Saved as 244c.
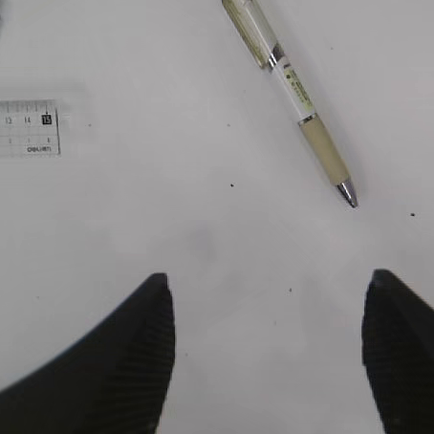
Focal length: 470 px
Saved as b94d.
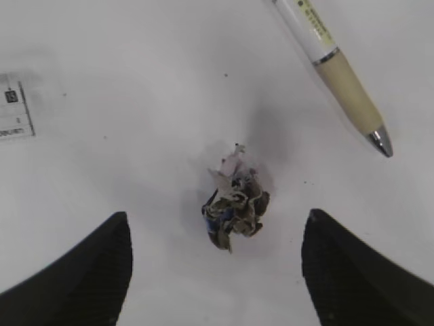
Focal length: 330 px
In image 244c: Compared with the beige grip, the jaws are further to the left in the image.
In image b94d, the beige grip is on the right.
